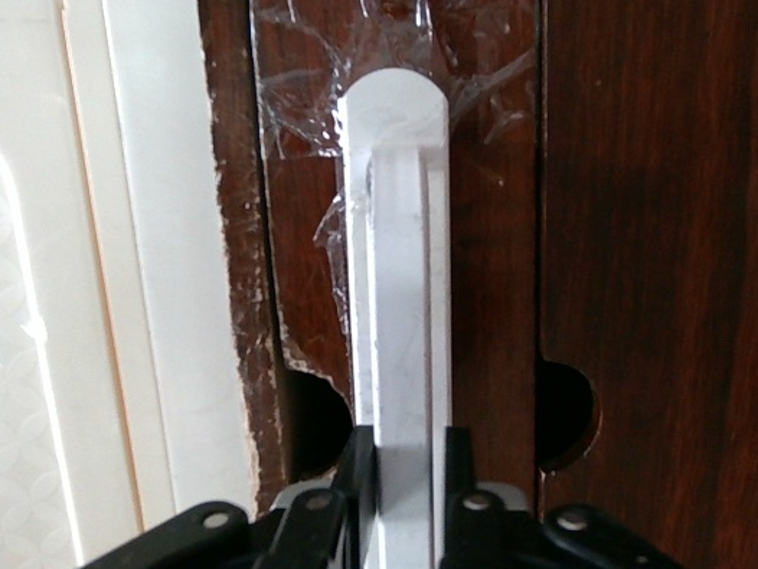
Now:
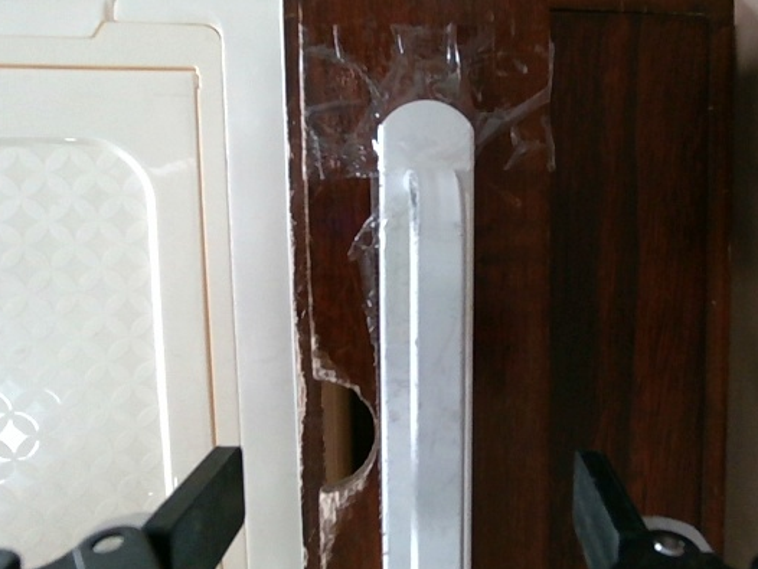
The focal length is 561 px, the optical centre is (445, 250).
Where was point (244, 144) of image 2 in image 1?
[144, 99]
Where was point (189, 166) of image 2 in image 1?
[63, 134]
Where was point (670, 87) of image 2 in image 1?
out of view
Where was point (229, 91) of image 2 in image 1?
[113, 13]
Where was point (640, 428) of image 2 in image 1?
[730, 496]
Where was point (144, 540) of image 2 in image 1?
on the gripper
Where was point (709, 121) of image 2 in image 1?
out of view
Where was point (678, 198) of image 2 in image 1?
out of view
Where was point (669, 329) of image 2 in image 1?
out of view
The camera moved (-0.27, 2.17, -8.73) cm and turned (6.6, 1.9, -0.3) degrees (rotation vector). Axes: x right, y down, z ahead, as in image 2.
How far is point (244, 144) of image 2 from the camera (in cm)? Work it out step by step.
Match in image 1: (144, 99)
Lens distortion: small
With the camera's turn undone = (144, 99) rotated by (-6.6, -1.9, 0.3) degrees = (128, 163)
Disparity in x = 128 - 244 = -116 px
Pixels from centre = 128 - 445 = -317 px
Depth = (focal length * move right - pixels from centre * move ahead) / disparity = (561 * (-0.27) - (-317) * (-8.73)) / (-116) = (-151.47 - 2767.41) / (-116) = -2918.88 / (-116) = 25.2 cm
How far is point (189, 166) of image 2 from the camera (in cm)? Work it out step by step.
Match in image 1: (63, 134)
Lens distortion: small
With the camera's turn undone = (63, 134) rotated by (-6.6, -1.9, 0.3) degrees = (43, 196)
Disparity in x = 43 - 189 = -146 px
Pixels from centre = 43 - 445 = -402 px
Depth = (focal length * move right - pixels from centre * move ahead) / disparity = (561 * (-0.27) - (-402) * (-8.73)) / (-146) = (-151.47 - 3509.46) / (-146) = -3660.93 / (-146) = 25.1 cm
